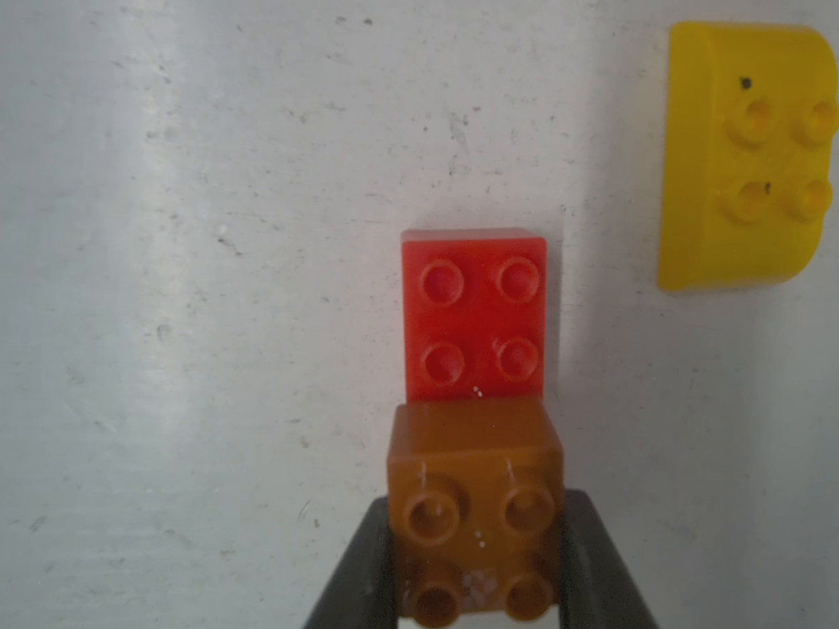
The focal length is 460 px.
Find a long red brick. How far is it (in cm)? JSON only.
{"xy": [476, 315], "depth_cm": 9.6}
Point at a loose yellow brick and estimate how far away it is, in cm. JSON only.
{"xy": [748, 158], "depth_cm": 10.5}
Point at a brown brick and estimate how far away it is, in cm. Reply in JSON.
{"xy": [476, 506], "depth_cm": 8.1}
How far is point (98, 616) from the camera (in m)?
0.119
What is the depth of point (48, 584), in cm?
11.5
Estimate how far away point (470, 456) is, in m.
0.080
